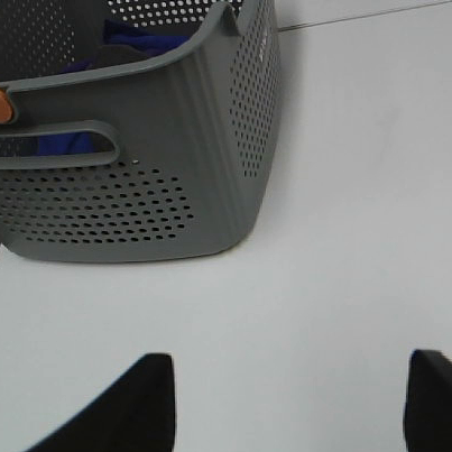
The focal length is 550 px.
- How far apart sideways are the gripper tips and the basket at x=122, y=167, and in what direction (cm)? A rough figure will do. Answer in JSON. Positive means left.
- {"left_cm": 11}
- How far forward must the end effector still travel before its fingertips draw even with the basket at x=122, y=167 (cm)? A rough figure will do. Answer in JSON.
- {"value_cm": 28}
